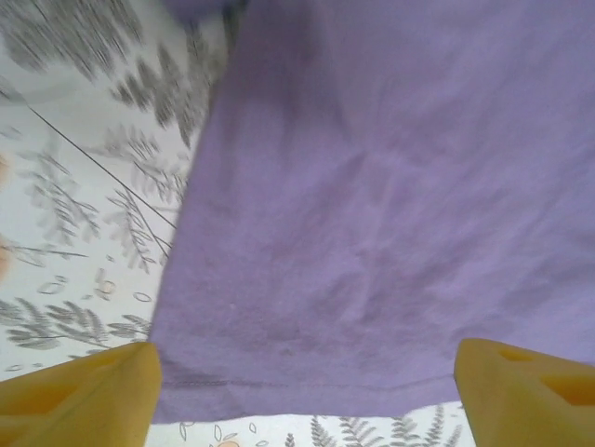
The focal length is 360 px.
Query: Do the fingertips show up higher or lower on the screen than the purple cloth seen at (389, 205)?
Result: Lower
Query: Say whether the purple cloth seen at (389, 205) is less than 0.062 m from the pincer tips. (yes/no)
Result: No
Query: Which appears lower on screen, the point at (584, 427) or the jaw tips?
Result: The point at (584, 427)
